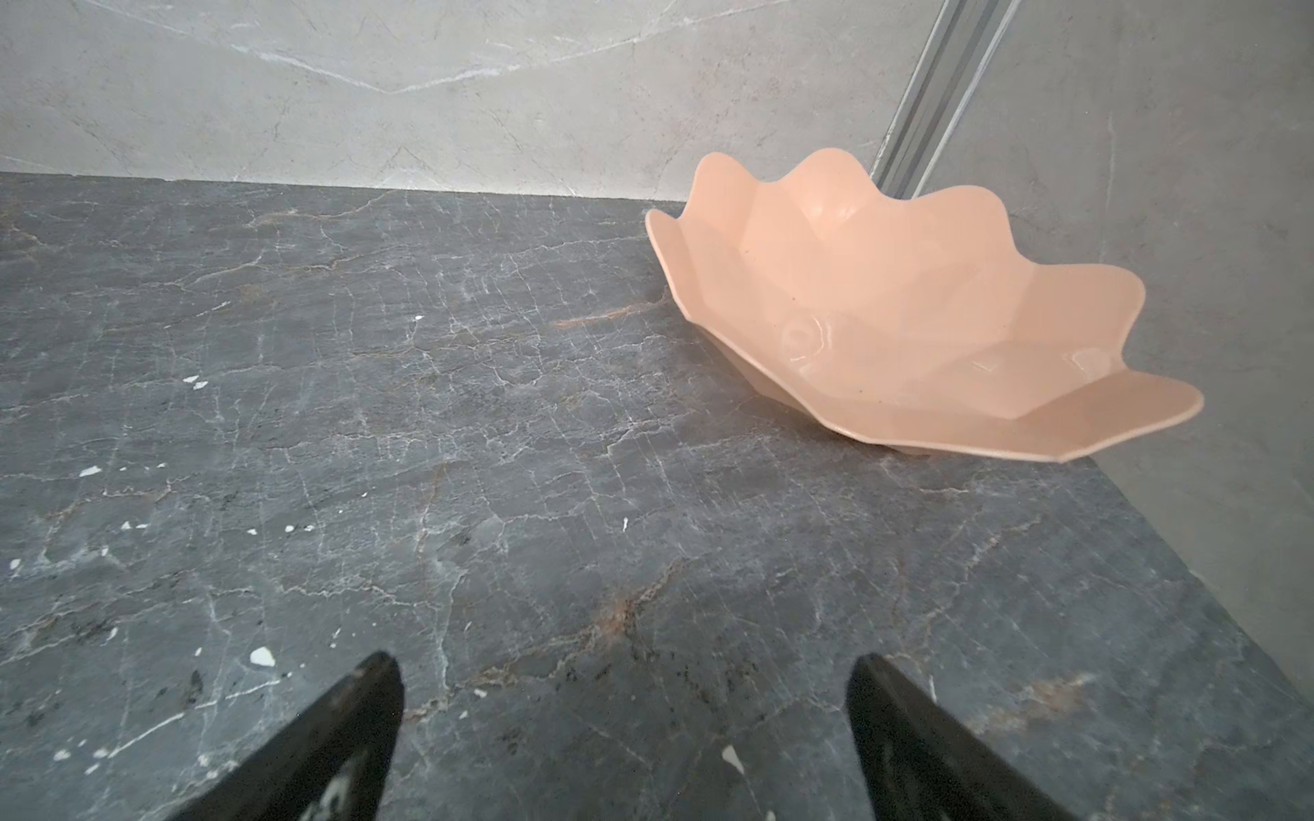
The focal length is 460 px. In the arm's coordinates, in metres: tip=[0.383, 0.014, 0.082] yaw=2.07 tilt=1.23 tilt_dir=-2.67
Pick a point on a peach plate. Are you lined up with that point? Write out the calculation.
Peach plate: pixel (878, 309)
Going straight down, the gripper lands at: (602, 750)
Error right in the image: about 0.177 m
Error up in the image: about 0.228 m
Image right, in the arm's axes = (cos(yaw), sin(yaw)) = (cos(2.07), sin(2.07)) = (-0.479, 0.878)
Image up, in the arm's axes = (-sin(yaw), cos(yaw)) = (-0.878, -0.479)
Move = error right * image right + error up * image up = 0.177 * (-0.479, 0.878) + 0.228 * (-0.878, -0.479) = (-0.285, 0.046) m
Target = tip + move = (0.383, 0.014) + (-0.285, 0.046) = (0.098, 0.060) m
Length of the move = sqrt((-0.285)^2 + 0.046^2) = 0.289 m
Lined up (within 0.02 m)? 0.289 >= 0.02, so no
